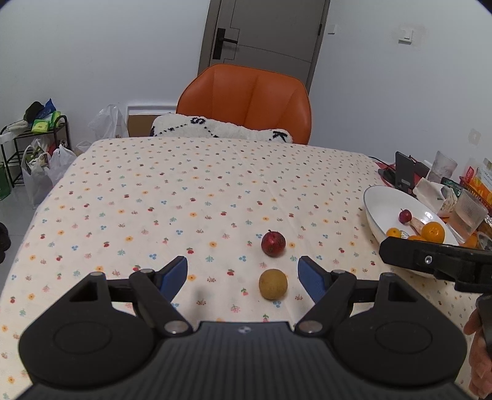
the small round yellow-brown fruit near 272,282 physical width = 2.4 centimeters
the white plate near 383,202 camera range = 33.4 centimeters
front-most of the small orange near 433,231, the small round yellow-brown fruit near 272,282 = the small round yellow-brown fruit
